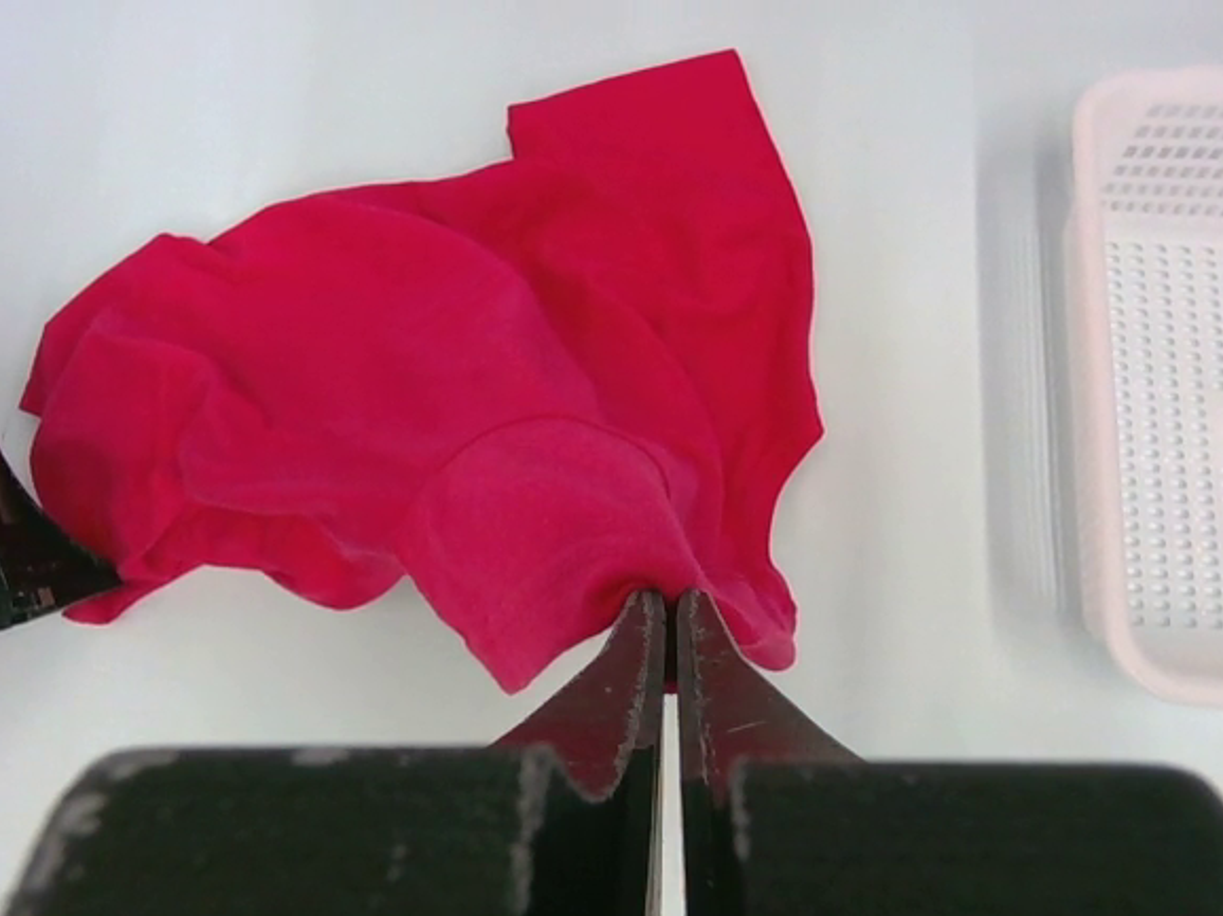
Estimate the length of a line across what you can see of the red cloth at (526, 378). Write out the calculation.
Real size ≈ 44.8 cm
Opposite edges: (44, 418), (807, 355)
Size in pixels = √((807 − 44)² + (418 − 355)²) = 766 px
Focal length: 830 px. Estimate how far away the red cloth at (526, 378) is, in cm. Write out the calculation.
Distance = focal length × real size / size in pixels = 830 × 44.8 / 766 = 48.5 cm
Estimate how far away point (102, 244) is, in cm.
54.9
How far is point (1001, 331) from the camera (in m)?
0.53
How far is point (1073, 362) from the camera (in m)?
0.47
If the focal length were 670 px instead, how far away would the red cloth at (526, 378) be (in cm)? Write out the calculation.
Distance = focal length × real size / size in pixels = 670 × 44.8 / 766 = 39.2 cm
